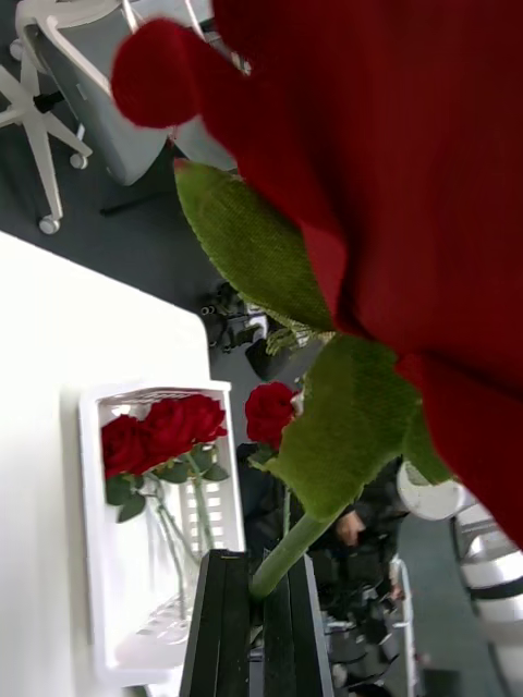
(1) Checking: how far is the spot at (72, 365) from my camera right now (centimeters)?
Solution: 58.3
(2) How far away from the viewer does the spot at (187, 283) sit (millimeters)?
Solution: 2586
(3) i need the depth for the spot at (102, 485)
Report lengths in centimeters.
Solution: 54.3
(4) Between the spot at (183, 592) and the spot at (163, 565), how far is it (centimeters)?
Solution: 5.7
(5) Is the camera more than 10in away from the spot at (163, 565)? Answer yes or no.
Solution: yes
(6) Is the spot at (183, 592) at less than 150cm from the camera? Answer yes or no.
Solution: yes
